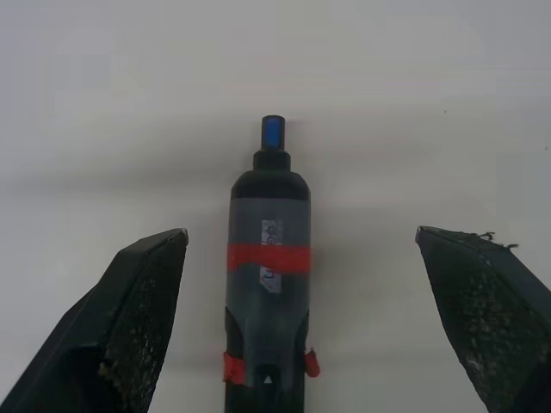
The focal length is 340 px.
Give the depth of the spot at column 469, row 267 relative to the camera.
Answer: Close to 7.5cm.
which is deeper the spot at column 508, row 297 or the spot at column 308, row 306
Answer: I'd go with the spot at column 308, row 306.
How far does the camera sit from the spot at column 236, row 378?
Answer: 12.9cm.
